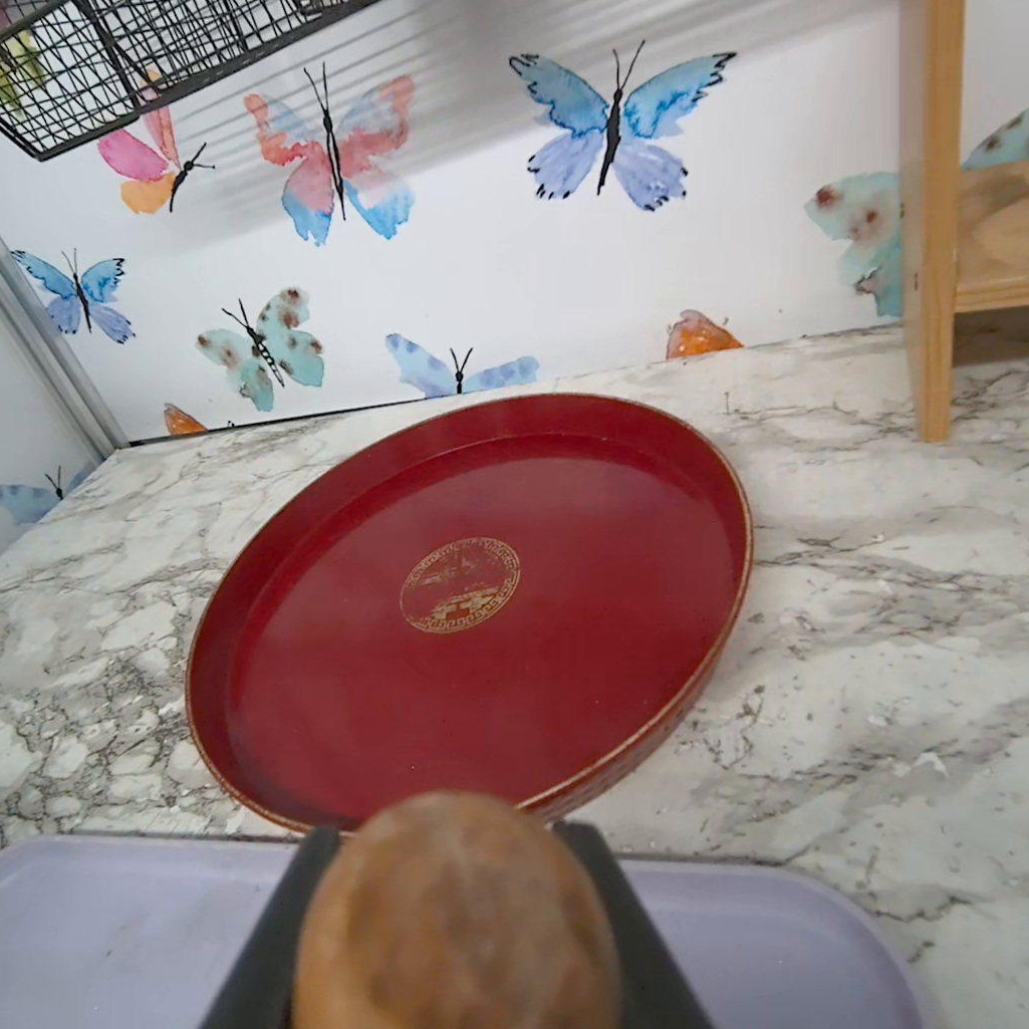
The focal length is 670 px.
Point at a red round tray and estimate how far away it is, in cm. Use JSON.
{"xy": [472, 620], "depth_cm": 35.1}
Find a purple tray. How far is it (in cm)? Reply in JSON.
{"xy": [63, 976], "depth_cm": 27.4}
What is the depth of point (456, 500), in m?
0.442
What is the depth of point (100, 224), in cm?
65.0
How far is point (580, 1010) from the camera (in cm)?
6.2
